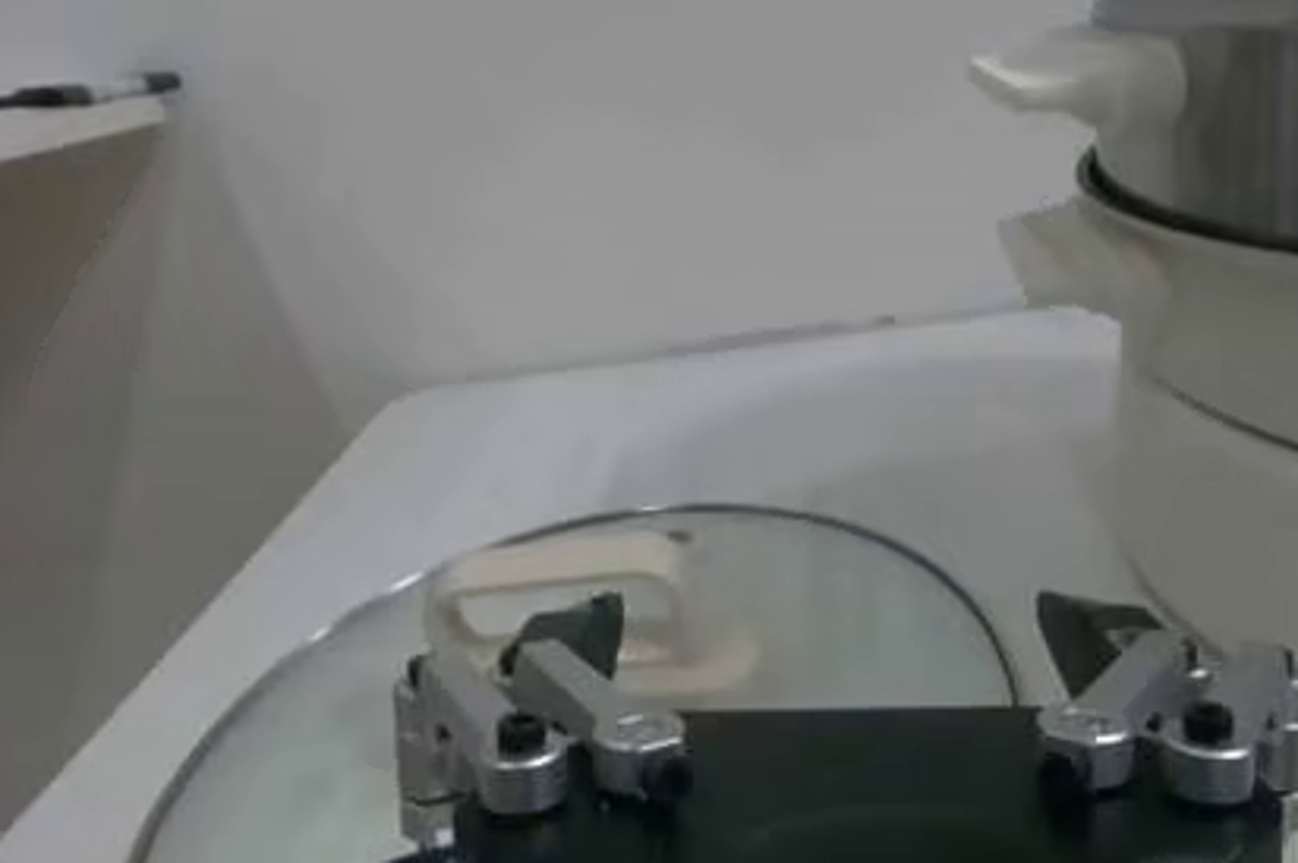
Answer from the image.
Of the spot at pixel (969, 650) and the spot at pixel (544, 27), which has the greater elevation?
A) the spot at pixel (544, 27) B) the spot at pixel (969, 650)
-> A
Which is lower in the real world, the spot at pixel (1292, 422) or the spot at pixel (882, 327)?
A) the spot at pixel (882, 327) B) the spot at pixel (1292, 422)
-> A
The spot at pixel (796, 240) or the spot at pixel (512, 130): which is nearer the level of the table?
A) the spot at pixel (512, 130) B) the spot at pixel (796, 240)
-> B
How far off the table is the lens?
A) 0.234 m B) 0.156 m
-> A
